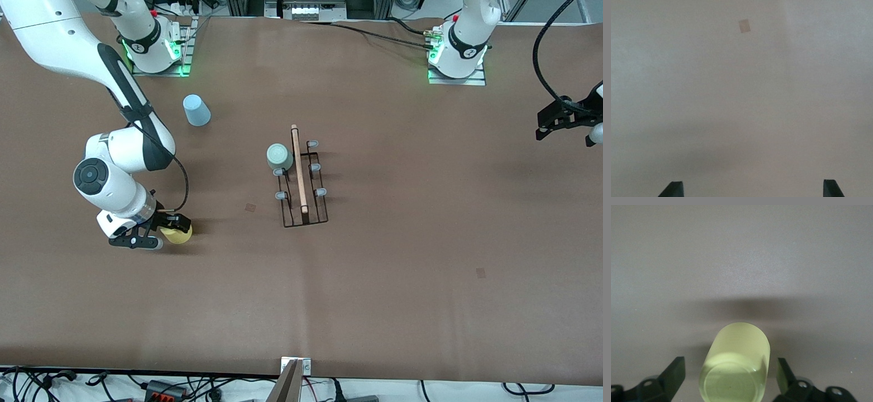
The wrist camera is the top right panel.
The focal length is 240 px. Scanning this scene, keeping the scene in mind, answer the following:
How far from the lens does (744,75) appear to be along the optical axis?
57.8 cm

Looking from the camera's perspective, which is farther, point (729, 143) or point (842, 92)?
point (729, 143)

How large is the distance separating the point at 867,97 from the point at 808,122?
161 millimetres

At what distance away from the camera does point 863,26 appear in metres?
0.536

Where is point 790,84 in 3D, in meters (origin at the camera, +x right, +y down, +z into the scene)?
(0.119, -0.033, 0.569)

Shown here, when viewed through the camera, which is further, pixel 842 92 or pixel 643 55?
pixel 643 55

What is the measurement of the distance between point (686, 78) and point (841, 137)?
41.0 cm

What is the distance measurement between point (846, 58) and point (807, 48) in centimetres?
10.1

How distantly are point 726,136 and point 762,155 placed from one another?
0.102 m

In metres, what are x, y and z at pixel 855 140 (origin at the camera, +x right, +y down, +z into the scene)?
(0.286, 0.105, 0.567)

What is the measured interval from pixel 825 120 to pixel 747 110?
0.194m

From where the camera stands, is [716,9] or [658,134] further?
[658,134]

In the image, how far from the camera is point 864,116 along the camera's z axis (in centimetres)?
55.9

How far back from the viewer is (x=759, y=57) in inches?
22.42

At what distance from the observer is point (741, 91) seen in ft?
1.912

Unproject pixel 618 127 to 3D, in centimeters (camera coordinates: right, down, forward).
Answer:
(-30.6, 7.1, 62.3)

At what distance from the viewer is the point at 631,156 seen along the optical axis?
2.061 feet

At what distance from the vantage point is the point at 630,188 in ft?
2.094

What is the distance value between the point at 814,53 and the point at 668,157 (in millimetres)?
445

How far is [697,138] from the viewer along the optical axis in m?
0.607

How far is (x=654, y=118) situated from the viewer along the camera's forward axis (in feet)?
2.006
